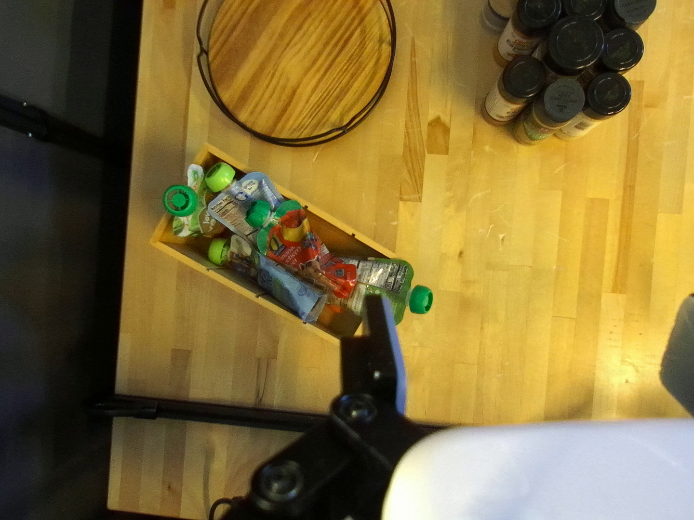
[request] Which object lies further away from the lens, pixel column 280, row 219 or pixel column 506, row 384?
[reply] pixel column 506, row 384
